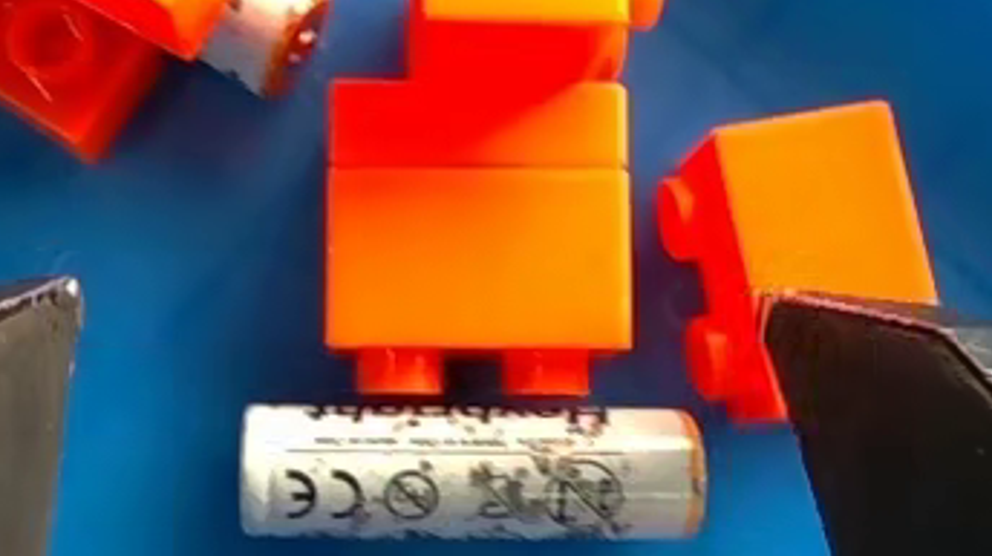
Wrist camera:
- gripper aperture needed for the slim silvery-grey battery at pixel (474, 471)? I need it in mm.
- 13 millimeters
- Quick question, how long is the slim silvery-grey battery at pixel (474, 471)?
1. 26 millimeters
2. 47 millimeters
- 2
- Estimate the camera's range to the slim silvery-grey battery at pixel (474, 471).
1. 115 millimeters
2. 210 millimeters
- 1
